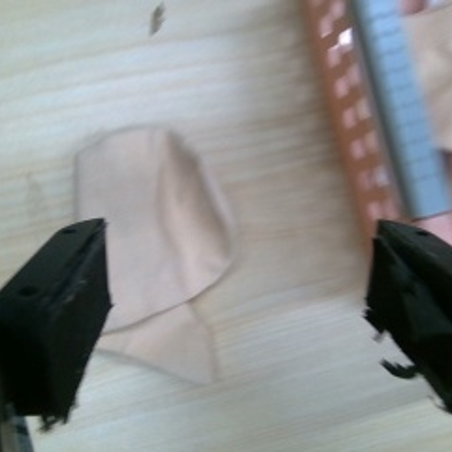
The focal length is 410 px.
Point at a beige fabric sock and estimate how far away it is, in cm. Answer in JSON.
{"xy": [145, 183], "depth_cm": 19.2}
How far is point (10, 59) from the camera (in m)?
0.205
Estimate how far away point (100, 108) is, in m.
0.207
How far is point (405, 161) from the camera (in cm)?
13.0
